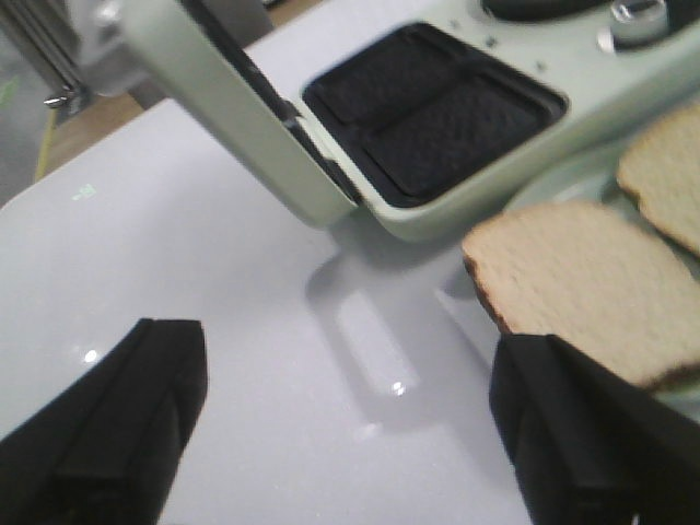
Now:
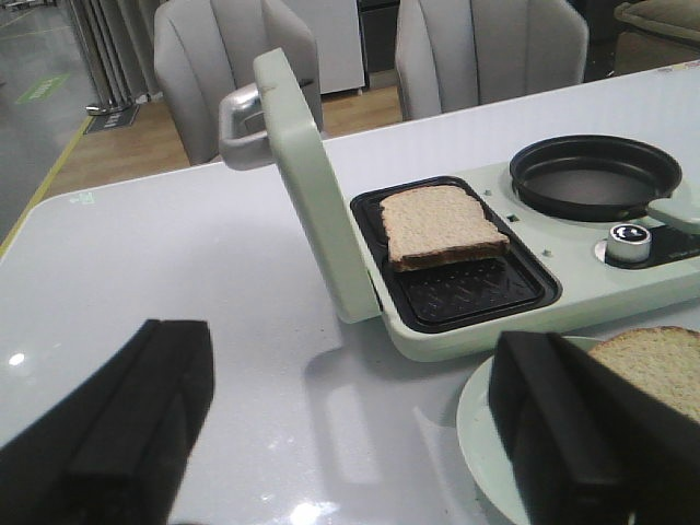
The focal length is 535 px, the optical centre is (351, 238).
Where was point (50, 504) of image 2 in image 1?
on the gripper
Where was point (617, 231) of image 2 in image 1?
[620, 10]
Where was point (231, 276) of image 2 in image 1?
[205, 218]
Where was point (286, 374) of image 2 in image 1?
[287, 303]
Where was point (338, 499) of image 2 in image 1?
[377, 420]
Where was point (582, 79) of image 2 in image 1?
out of view
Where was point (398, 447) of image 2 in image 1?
[428, 343]
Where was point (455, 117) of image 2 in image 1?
out of view
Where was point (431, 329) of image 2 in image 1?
[424, 200]
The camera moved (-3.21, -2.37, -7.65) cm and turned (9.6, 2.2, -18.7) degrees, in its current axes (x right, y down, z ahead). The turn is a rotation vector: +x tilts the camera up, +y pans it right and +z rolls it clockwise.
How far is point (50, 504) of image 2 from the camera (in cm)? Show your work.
Same point in image 1: it moves with the camera, so can't triangulate
Estimated depth ≈ 6.4 cm
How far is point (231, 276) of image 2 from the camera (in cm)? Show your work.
Same point in image 1: (205, 218)
Lens distortion: small
Without the rotation = (205, 218) rotated by (-9.6, -2.2, 18.7) degrees = (183, 257)
Shift in x = 183 − 231 = -48 px
Pixels from centre = 183 − 351 = -168 px
Depth = (focal length × move right − pixels from centre × move ahead) / shift = (535 × (-3.21) − (-168) × (-7.65)) / (-48) = (-1717.35 − 1285.2) / (-48) = -3002.55 / (-48) = 62.6 cm
